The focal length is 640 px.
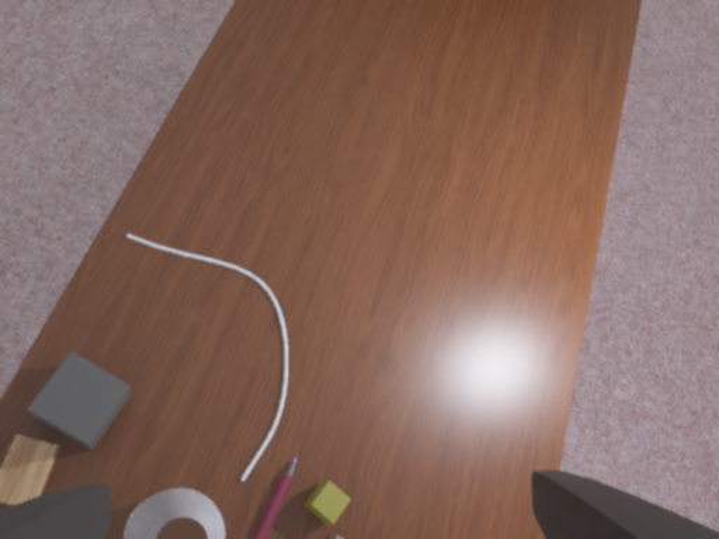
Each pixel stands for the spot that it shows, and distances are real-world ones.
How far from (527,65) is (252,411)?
62.0cm

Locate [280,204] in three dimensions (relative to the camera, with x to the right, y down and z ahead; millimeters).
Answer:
(-88, -72, 706)

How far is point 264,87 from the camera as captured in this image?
75.1cm

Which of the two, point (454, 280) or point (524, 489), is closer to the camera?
point (524, 489)

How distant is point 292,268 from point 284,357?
0.321 ft

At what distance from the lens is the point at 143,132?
140.2cm

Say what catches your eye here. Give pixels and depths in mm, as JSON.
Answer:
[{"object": "block", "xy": [80, 400], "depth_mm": 524}, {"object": "pen", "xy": [275, 503], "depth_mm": 589}, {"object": "bottle", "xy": [173, 508], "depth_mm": 413}, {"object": "cube", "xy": [327, 501], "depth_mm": 588}]

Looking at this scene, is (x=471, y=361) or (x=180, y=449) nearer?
(x=180, y=449)

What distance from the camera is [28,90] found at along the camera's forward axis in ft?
4.427

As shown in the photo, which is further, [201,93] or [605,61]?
[605,61]

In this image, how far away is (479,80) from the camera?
2.842 ft

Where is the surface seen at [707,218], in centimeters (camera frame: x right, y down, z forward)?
(103.3, -15.2, 189.1)

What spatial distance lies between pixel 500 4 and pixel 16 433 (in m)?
0.823

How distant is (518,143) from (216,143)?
399mm

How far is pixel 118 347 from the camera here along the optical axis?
1.971 ft

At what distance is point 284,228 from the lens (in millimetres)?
698

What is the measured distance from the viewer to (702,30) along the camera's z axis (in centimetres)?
220.1

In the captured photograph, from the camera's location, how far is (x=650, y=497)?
4.943 ft
